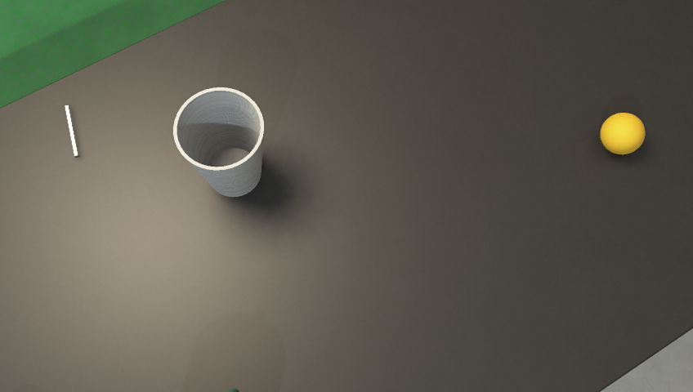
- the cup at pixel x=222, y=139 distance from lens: 66.3 centimetres
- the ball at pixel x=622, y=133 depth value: 66.6 centimetres
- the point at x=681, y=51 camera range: 74.3 centimetres
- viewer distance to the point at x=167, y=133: 69.1 centimetres
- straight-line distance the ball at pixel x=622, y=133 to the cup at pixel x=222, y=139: 39.8 centimetres
